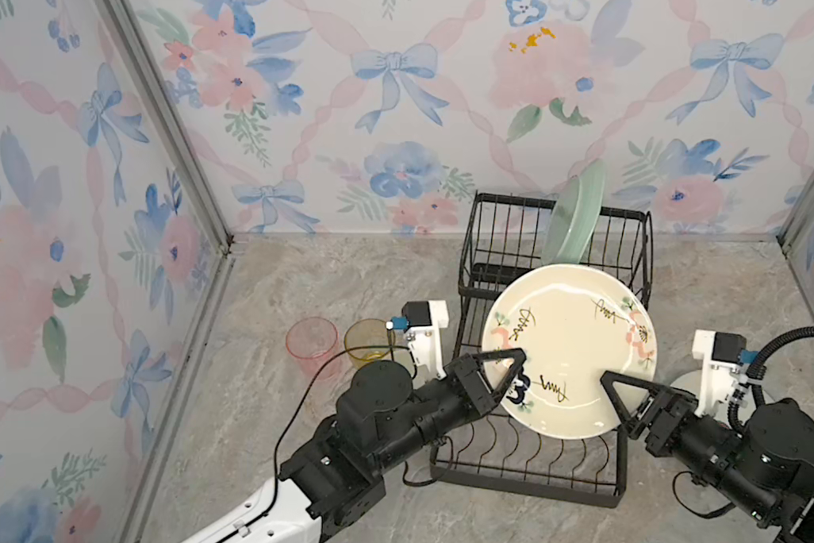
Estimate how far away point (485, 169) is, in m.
1.141
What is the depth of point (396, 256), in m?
1.203
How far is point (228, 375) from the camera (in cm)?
102.2
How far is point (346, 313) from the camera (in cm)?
111.0
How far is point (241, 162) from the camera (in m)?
1.124
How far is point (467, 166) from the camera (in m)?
1.134
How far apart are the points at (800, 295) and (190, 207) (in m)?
1.220
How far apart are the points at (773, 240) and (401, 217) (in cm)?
78.7
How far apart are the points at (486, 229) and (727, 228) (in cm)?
61.6
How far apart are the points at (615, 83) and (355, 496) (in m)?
0.800
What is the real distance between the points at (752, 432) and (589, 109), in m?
0.699
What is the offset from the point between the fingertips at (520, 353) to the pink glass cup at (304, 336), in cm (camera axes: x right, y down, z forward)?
-32.9, -0.2, 27.5
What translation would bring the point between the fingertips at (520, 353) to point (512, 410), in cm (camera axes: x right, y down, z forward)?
-1.0, 6.0, -3.1
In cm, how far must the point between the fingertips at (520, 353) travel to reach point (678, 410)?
18.7
